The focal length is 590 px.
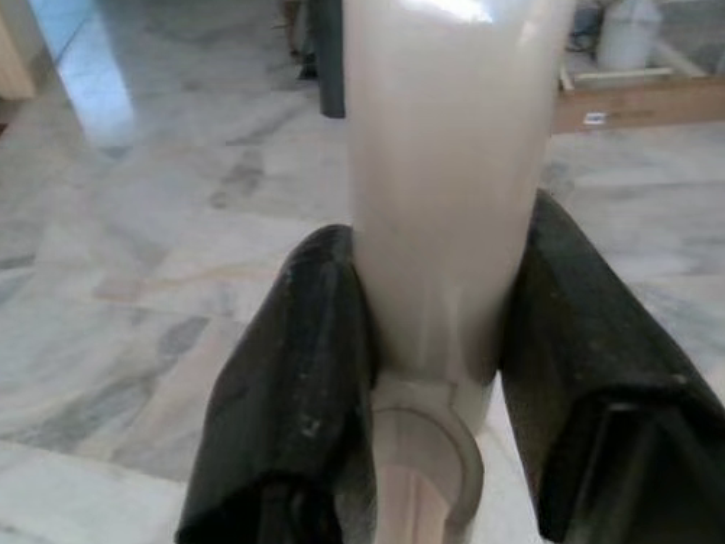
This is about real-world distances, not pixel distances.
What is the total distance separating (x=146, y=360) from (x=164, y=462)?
0.203 metres

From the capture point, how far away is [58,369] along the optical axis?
3.343ft

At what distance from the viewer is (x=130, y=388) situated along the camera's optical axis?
0.983 metres

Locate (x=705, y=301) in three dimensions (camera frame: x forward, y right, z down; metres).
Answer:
(1.053, 0.617, 0.053)

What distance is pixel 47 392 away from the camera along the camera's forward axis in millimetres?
985

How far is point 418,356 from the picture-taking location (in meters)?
0.075

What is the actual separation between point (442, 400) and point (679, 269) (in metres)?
1.201

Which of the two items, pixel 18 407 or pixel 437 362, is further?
pixel 18 407

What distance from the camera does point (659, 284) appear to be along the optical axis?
43.05 inches

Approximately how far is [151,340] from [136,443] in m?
0.205

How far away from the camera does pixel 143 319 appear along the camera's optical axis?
109.8 cm

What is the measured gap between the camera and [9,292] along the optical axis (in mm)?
1168

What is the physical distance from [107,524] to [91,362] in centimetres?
29.9

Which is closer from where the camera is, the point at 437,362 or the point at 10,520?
the point at 437,362

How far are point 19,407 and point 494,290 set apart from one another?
108.5cm

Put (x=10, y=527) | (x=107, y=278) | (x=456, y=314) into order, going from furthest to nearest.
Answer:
(x=107, y=278), (x=10, y=527), (x=456, y=314)

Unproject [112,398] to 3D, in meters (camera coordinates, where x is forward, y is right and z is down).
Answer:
(0.971, -0.409, 0.207)

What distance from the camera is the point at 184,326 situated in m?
1.077

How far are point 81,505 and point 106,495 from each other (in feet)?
0.113

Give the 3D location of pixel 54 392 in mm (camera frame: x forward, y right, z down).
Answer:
(984, -511, 200)

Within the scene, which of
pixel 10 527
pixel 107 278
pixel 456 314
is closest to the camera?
pixel 456 314

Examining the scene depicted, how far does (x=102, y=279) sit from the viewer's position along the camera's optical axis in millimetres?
1182
